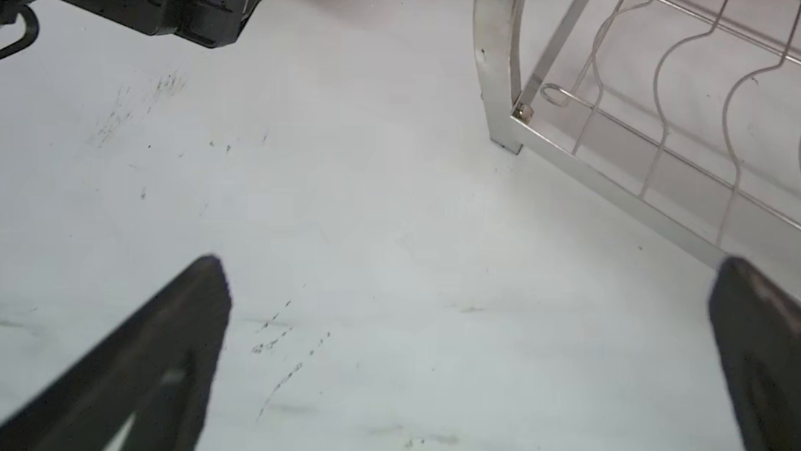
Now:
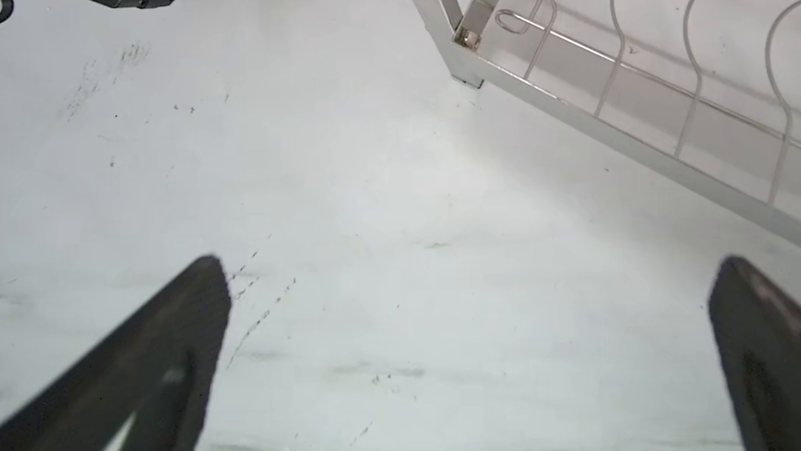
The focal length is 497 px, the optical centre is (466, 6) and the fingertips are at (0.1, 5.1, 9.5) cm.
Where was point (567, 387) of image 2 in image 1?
out of view
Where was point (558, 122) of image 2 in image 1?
[599, 198]
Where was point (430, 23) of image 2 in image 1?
[486, 91]
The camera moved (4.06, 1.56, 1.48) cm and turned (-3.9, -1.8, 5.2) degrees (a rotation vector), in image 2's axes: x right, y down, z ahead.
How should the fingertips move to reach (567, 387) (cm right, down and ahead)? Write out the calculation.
Same point in image 1: out of view, so can't triangulate
Depth by eye ≈ 22.2 cm
Right of the camera ≈ 4.5 cm
Down from the camera ≈ 15.9 cm
From the fingertips = (right, down, depth) - fingertips = (4.5, 15.9, 22.2) - (0.1, 5.1, 9.5) = (4.4, 10.8, 12.7) cm
Would the fingertips close on that exact spot? no
